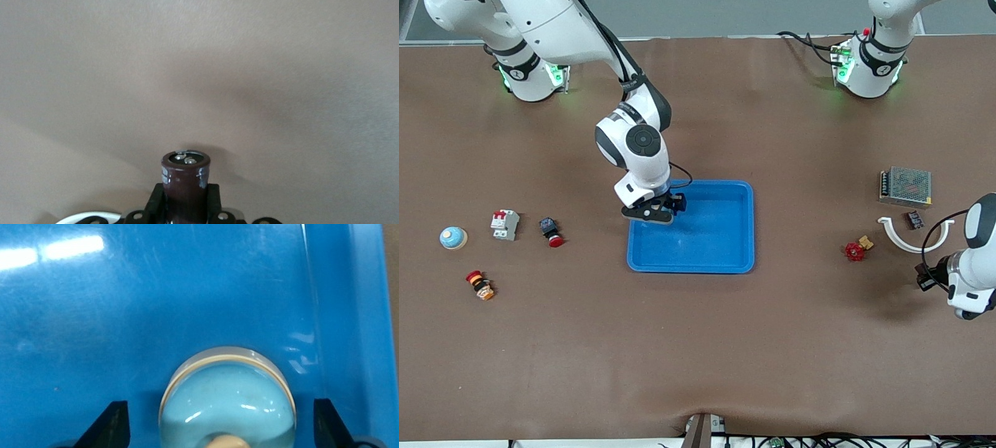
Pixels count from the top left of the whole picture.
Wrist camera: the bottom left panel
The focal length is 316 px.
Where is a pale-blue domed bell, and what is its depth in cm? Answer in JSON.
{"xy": [228, 420], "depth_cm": 12.3}
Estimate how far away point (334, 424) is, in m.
0.12
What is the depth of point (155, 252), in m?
0.15
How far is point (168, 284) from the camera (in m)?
0.15
